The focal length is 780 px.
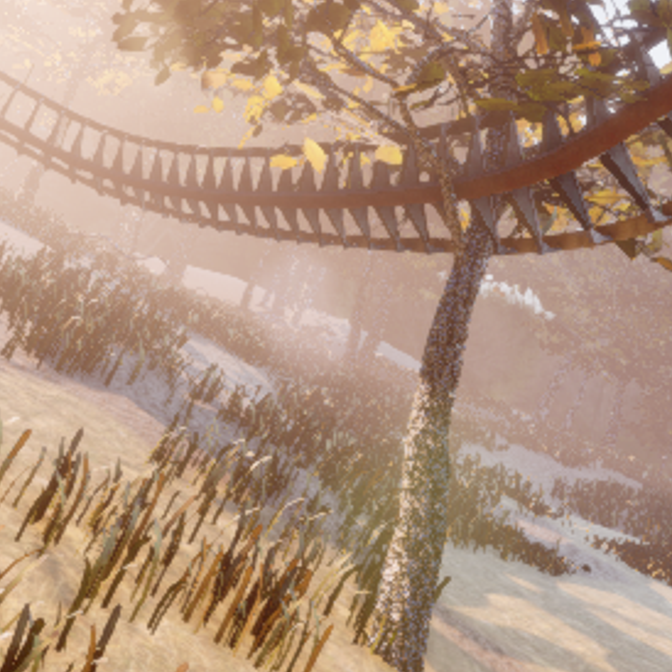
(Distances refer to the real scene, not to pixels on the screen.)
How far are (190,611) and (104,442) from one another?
488 cm

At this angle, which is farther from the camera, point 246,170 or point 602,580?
point 602,580

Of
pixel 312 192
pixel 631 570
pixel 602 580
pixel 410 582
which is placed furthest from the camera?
pixel 631 570

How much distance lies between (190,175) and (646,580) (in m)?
19.5

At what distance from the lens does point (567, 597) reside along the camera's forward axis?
22761mm

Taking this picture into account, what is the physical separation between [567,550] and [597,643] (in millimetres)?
9725

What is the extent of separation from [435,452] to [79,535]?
5451 mm

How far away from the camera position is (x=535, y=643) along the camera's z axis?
17.9 m

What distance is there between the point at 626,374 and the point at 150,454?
74.6m

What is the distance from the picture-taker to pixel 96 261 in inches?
1555

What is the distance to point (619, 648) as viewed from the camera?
65.1ft

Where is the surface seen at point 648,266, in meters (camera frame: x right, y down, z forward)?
(27.03, -7.22, 74.81)

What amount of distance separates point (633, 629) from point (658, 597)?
5.39 meters

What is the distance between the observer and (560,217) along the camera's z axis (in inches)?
845

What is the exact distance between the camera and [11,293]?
18.3 meters

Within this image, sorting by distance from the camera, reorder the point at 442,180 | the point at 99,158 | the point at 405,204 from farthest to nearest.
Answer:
1. the point at 99,158
2. the point at 405,204
3. the point at 442,180

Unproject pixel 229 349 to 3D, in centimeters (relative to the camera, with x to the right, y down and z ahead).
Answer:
(-524, 33, 3772)

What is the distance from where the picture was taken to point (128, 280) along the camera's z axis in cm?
3973

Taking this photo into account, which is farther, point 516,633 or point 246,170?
point 246,170

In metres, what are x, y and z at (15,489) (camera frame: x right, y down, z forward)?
(-4.27, 1.94, 10.52)

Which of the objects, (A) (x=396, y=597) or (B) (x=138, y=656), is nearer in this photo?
(B) (x=138, y=656)

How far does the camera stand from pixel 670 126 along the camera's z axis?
9.59m

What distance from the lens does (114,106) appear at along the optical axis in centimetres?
6507
